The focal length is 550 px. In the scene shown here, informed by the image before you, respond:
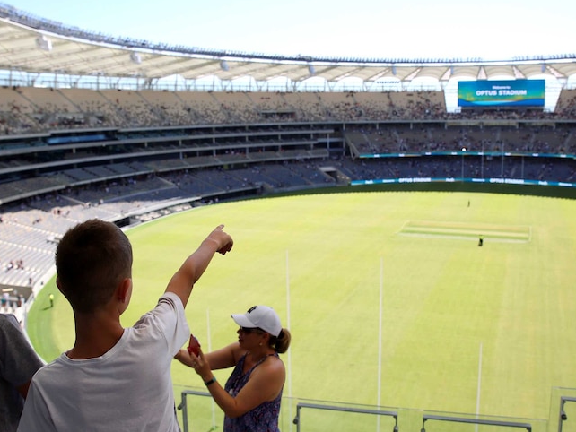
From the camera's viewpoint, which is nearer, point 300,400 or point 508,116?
point 300,400

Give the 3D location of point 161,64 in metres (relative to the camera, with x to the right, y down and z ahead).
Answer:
(-11.45, -13.77, 49.76)

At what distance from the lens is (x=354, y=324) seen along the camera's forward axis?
18845 millimetres

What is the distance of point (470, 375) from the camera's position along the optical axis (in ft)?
49.1

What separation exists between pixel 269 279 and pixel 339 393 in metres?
10.9

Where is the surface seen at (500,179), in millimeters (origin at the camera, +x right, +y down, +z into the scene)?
(21644, -3714, 55108)

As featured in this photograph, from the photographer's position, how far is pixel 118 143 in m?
50.3

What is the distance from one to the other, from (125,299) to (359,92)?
6994 centimetres

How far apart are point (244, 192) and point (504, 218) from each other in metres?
24.8

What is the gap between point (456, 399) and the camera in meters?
13.7

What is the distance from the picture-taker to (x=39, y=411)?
1849 millimetres

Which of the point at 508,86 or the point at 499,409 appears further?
the point at 508,86

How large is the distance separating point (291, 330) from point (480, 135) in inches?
2015

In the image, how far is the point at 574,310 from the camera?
1973 centimetres

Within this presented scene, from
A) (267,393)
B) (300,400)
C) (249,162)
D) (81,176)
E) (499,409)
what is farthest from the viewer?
(249,162)

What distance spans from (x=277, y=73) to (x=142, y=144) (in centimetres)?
1717

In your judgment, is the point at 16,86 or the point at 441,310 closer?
the point at 441,310

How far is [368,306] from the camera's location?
67.6 feet

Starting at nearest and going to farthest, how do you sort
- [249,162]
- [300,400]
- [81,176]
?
[300,400]
[81,176]
[249,162]

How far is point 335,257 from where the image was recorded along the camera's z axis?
28.0m

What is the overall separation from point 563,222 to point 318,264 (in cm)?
1853

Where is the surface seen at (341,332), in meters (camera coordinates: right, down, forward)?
(1.78, 3.89, 18.19)

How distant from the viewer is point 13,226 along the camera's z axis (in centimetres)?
3287
